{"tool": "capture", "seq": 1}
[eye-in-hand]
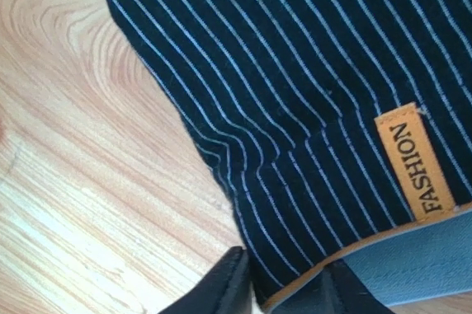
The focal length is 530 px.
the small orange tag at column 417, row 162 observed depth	0.13m
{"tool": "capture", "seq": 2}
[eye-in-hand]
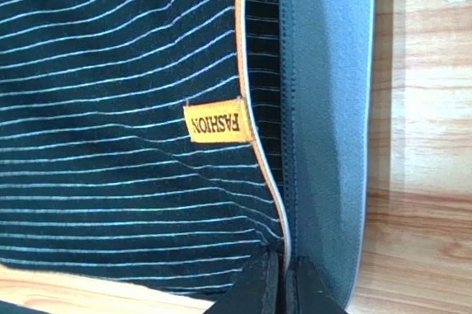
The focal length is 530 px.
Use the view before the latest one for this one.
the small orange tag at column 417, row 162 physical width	0.01m
